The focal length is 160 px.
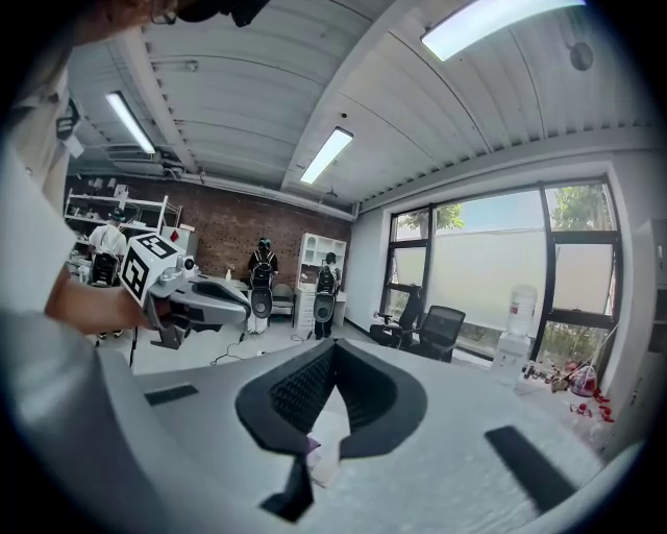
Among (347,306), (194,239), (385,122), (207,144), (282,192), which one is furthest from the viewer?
(347,306)

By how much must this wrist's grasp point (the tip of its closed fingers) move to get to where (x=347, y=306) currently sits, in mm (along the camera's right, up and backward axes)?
(308, -1013, -3682)

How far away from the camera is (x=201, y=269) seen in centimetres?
264.4

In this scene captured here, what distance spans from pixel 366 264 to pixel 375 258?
0.314 metres

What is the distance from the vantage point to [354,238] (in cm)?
397.5

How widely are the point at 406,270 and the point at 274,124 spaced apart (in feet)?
10.475

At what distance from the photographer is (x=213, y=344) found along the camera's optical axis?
1.737 m

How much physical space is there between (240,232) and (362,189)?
2.707 metres

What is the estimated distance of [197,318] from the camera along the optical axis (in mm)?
157

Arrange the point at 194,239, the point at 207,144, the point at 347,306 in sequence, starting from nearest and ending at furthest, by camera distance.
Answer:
the point at 207,144 < the point at 194,239 < the point at 347,306

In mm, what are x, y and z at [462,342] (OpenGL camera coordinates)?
(1814, -1140, -1736)

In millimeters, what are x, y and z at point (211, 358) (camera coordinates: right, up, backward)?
(-1525, -1168, -1443)

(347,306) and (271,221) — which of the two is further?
(347,306)

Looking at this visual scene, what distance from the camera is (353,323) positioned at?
3483 mm

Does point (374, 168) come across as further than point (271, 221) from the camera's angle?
No

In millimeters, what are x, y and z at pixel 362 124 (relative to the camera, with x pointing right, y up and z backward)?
(311, 1611, -1459)

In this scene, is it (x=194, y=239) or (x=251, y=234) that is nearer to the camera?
(x=194, y=239)

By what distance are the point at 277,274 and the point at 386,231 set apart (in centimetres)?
255.7

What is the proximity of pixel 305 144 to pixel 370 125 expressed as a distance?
32.07 inches

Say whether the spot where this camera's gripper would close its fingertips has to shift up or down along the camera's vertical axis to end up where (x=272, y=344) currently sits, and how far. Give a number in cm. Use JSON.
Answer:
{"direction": "down", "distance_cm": 122.0}

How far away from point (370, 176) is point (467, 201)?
5.480ft

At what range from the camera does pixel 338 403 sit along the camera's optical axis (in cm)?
125.2

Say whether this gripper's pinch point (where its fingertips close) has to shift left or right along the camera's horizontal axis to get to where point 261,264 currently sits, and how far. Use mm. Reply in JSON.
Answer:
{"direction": "left", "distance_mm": 1119}

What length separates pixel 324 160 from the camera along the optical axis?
5.732 feet

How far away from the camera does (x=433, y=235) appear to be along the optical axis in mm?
2400

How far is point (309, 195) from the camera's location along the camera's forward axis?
3.550 metres

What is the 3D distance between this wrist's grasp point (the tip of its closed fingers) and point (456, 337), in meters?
1.989
